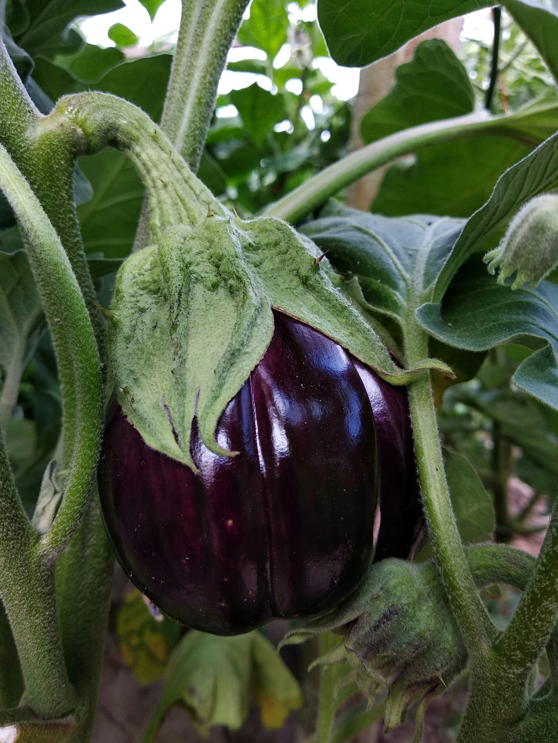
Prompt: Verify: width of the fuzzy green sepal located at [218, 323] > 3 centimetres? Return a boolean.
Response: True

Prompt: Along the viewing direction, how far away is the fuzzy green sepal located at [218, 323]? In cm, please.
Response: 28.8

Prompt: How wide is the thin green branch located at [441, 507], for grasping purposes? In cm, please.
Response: 0.8

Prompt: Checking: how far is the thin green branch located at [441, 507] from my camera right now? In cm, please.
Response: 31.5

